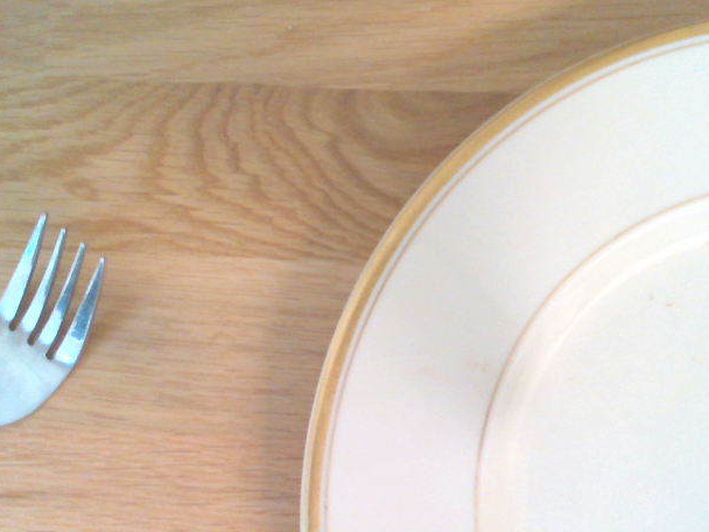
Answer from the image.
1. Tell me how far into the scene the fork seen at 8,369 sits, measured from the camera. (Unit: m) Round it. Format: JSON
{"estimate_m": 0.20}
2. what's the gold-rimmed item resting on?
a wooden surface
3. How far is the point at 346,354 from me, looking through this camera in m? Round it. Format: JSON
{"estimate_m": 0.18}
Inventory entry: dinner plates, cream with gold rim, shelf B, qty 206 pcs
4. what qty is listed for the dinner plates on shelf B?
206 pcs
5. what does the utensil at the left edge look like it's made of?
It looks like it's made of shiny metal, probably stainless steel.
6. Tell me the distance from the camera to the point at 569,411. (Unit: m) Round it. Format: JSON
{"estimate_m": 0.19}
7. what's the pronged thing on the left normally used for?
picking up and eating food
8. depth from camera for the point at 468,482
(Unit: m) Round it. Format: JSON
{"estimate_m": 0.18}
